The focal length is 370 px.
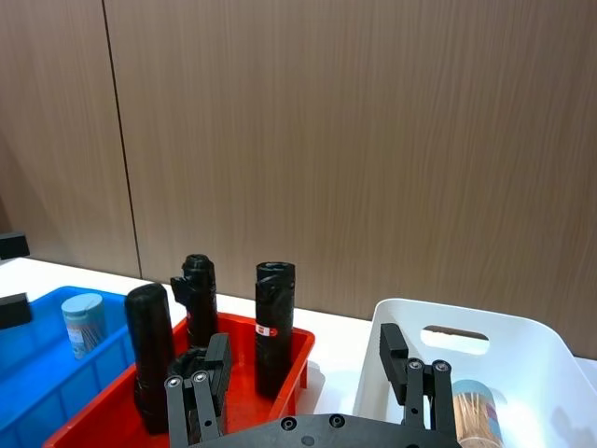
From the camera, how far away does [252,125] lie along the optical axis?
22.67 inches

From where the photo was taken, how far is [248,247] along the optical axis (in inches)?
25.35

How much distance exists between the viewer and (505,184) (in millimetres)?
494

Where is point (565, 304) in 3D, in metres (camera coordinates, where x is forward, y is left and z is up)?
(0.516, -0.382, -0.114)

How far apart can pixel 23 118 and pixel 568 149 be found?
2.959 feet

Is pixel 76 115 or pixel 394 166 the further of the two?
pixel 76 115

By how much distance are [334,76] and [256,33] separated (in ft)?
0.431

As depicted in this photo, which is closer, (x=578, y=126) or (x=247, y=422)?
(x=247, y=422)

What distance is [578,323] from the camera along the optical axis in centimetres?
51.9

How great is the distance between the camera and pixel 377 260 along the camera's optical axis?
0.583 meters

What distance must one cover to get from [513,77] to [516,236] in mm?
212

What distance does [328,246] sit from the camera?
0.600m

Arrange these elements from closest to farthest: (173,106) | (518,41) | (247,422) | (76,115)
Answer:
(247,422) → (518,41) → (173,106) → (76,115)

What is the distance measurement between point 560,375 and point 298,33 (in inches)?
20.51

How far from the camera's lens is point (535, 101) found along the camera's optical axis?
0.455 m

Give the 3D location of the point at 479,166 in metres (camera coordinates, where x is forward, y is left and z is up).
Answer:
(0.497, -0.249, 0.079)

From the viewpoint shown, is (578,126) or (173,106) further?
(173,106)

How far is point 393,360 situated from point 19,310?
0.708 ft

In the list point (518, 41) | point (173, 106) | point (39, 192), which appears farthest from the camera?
point (39, 192)

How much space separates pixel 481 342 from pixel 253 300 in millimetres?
378

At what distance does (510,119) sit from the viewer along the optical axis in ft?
1.539

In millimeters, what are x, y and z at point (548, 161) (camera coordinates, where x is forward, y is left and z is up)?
(470, -326, 81)

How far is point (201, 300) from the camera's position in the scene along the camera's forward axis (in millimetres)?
444
